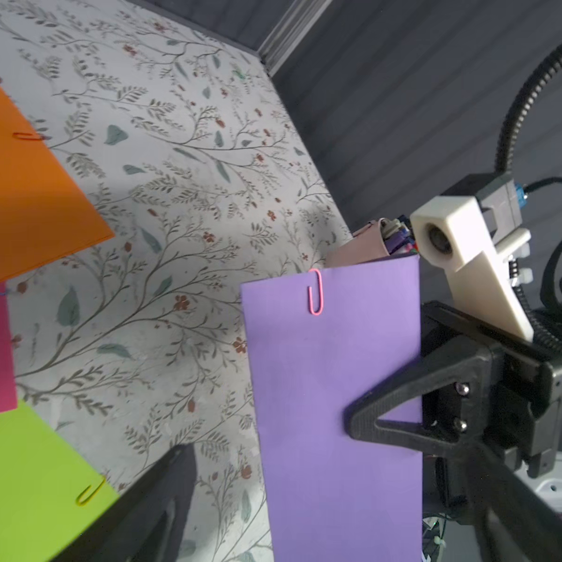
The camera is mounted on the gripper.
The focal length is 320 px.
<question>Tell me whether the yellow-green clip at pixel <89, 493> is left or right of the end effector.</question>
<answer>left</answer>
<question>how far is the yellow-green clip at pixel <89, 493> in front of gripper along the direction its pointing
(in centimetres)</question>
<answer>around 6.8cm</answer>
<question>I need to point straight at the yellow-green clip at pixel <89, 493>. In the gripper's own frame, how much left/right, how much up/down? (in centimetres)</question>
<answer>left by 16.1cm, then down by 13.0cm</answer>
